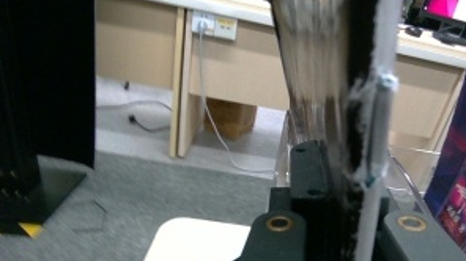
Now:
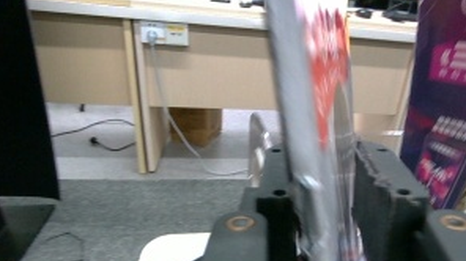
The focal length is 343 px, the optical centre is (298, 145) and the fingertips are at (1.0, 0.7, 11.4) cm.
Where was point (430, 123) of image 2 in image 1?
out of view
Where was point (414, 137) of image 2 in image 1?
[452, 159]
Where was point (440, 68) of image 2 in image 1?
out of view
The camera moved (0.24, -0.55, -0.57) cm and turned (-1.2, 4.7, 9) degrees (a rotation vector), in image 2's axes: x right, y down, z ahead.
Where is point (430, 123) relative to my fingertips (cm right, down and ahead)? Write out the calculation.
Same point in image 1: out of view, so can't triangulate
Estimated depth ≈ 25.9 cm
Right of the camera = (x - centre x) · depth / focal length = (430 - 298) · 25.9 / 343 = 10.0 cm
Down from the camera = (y - centre y) · depth / focal length = (123 - 145) · 25.9 / 343 = -1.7 cm
From the fingertips = (right, down, depth) - fingertips = (10.0, -1.7, 25.9) - (1.0, 0.7, 11.4) = (9.0, -2.4, 14.5) cm
Between the fingers? no
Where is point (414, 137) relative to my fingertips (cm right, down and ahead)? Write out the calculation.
Same point in image 1: (452, 159)
Lens distortion: small
Without the rotation = (452, 159) rotated by (1.2, -4.7, -9) degrees = (419, 130)
Parallax in y = 130 - 137 = -7 px, too small to triangulate
Estimated depth ≈ 27.6 cm
Right of the camera = (x - centre x) · depth / focal length = (414 - 298) · 27.6 / 343 = 9.3 cm
Down from the camera = (y - centre y) · depth / focal length = (137 - 145) · 27.6 / 343 = -0.6 cm
From the fingertips = (right, down, depth) - fingertips = (9.3, -0.6, 27.6) - (1.0, 0.7, 11.4) = (8.3, -1.3, 16.2) cm
Between the fingers? no
